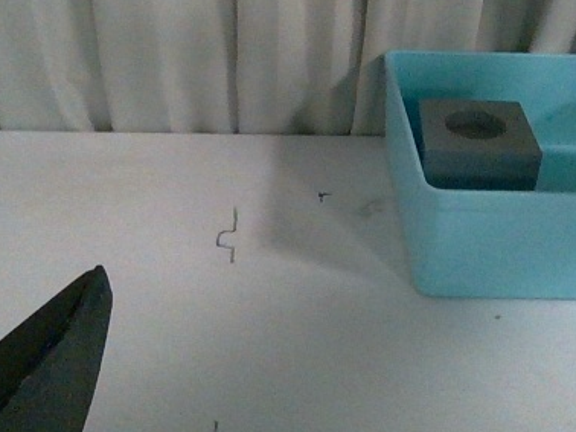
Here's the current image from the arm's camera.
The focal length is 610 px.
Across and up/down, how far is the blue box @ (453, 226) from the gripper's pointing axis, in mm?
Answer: 103 to the right / 183 down
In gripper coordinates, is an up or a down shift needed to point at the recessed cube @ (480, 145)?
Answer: down
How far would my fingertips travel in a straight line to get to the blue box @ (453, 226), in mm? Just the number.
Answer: 329
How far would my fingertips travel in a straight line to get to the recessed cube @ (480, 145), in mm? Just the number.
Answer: 407
